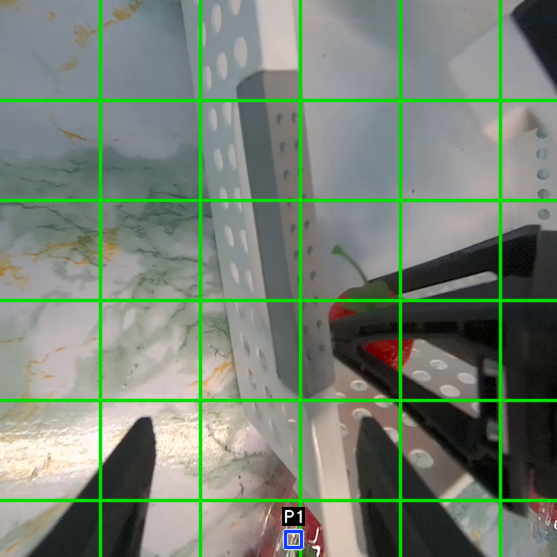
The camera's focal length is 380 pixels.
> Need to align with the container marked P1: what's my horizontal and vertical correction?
right: 2.3 centimetres and down: 13.2 centimetres
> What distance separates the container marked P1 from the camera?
19.2 centimetres
